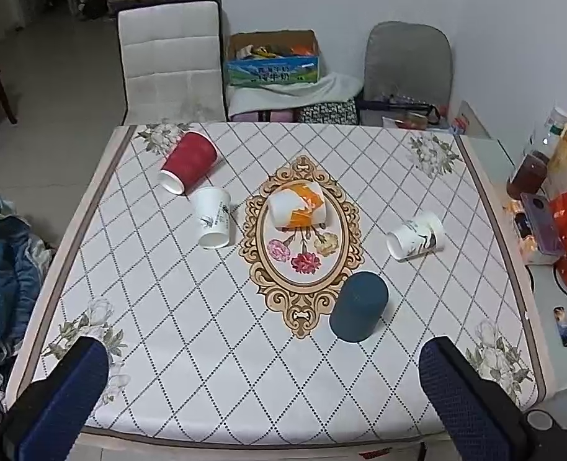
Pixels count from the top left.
What is the distance between the camera and the white tablecloth at [197, 334]? (in cm) Answer: 53.4
Need depth of the orange-and-white cup from the camera. (in cm) Answer: 62.7
Give the depth of the surface at [8, 134] relative to the camera. (in cm) Answer: 199.6
Locate a teal cup and estimate the distance from the camera (cm). Answer: [358, 306], 47.6 centimetres
